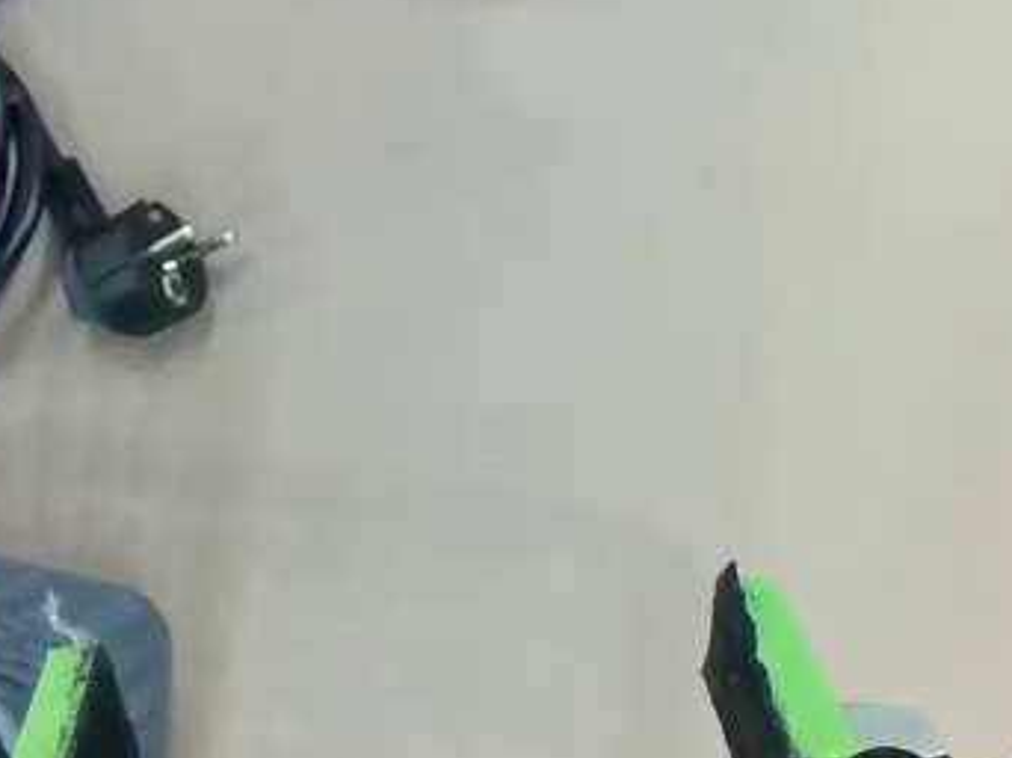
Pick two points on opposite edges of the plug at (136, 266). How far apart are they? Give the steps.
Actual size: about 3.9 cm
Edges: (111, 329), (161, 205)
Apparent size = sqrt((161 - 111)^2 + (329 - 205)^2) = 134 px
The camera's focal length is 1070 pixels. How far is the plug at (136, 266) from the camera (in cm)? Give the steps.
Depth = focal length * actual size / apparent size = 1070 * 3.9 / 134 = 31.1 cm
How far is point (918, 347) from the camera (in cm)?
31.0
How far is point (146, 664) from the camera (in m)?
0.309
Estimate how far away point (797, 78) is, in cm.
31.2
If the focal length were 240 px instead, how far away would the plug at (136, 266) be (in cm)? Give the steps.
Depth = focal length * actual size / apparent size = 240 * 3.9 / 134 = 7.0 cm
